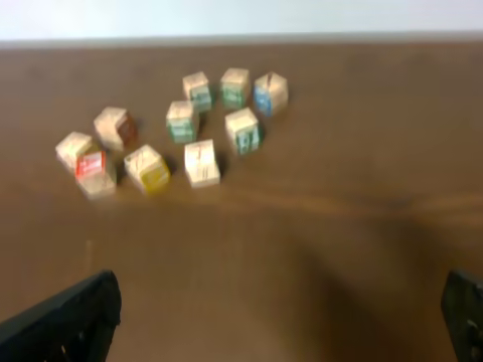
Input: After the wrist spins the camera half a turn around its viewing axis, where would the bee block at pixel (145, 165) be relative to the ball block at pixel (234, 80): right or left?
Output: right
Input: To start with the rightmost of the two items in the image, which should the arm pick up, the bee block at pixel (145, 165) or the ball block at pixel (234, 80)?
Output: the ball block
